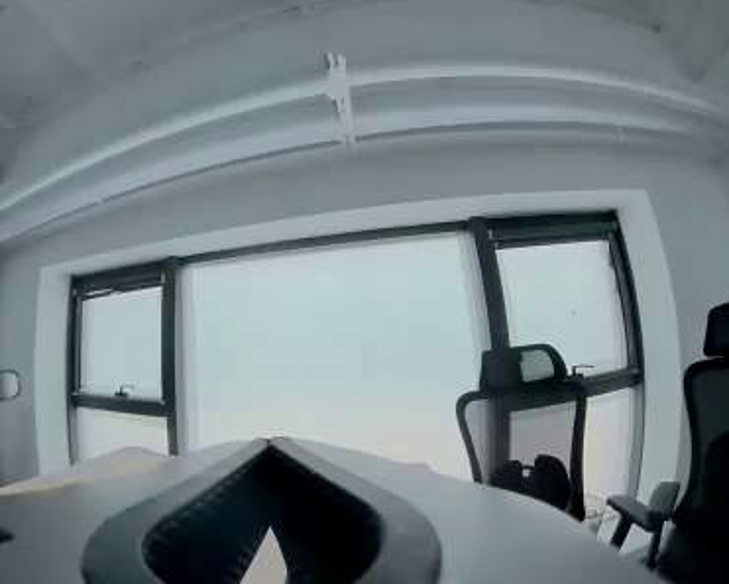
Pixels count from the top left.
Please determine how far apart the point at (x=211, y=148) and the point at (x=323, y=398) are. [m]
1.21 metres
What's nearer the camera in this picture, the point at (x=187, y=195) or the point at (x=211, y=148)?
the point at (x=211, y=148)
Which object has the greater depth, the point at (x=323, y=398) or the point at (x=213, y=174)?
the point at (x=323, y=398)
How far off is the point at (x=309, y=233) from whoever took this picture (m)?
1.41 metres
Between the point at (x=187, y=195) and the point at (x=309, y=233), what's the distance (m)?
0.63 metres
How far apart, point to point, are the point at (x=403, y=402) and the point at (x=56, y=465) (m)?
2.06 metres
Depth to the point at (x=403, y=402), please. [m]
1.40 metres
